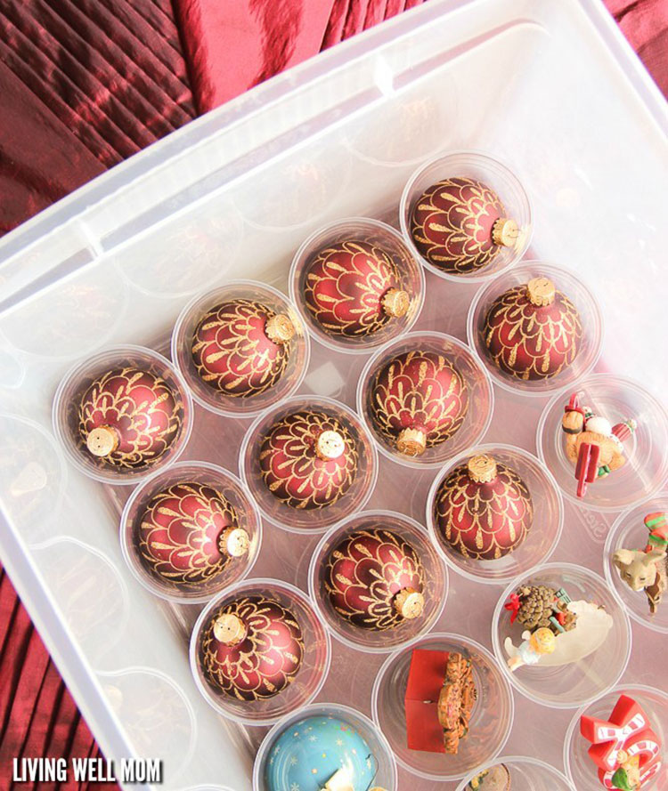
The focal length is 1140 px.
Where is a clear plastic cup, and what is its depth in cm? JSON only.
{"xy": [302, 676], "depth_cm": 78.1}
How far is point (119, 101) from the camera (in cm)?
88.4
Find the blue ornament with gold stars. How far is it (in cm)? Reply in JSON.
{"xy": [321, 757], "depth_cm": 73.2}
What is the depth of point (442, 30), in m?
0.747
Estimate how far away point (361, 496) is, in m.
0.792
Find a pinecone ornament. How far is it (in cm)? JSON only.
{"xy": [543, 609], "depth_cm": 76.6}
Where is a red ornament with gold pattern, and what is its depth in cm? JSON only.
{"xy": [190, 535], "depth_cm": 73.3}
